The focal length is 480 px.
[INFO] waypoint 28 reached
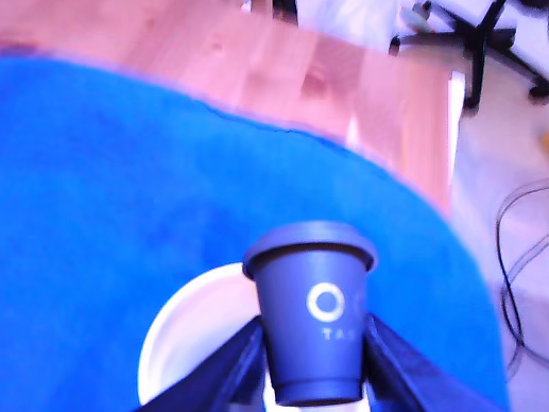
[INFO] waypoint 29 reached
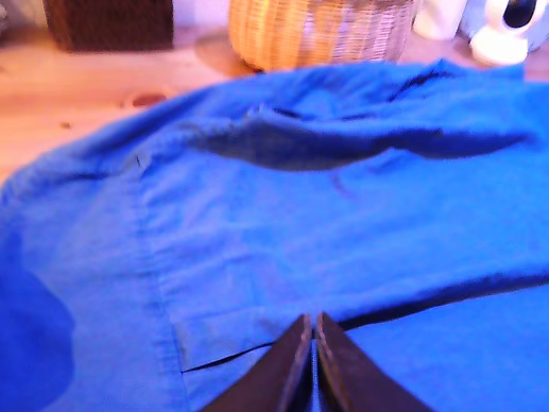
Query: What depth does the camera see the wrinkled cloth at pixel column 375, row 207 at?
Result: 16.0 in
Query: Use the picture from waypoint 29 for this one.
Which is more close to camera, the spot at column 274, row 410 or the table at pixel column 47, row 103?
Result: The spot at column 274, row 410
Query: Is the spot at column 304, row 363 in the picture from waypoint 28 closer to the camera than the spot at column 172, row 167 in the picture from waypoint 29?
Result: Yes
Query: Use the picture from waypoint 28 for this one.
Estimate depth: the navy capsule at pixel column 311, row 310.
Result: 4.2 in
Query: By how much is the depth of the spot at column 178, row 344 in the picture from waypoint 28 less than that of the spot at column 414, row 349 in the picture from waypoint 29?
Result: 4.9 in
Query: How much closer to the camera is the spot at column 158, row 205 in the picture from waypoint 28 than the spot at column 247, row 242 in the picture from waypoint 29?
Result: 2.9 in
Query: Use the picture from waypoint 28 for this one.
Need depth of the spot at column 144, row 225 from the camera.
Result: 10.9 in
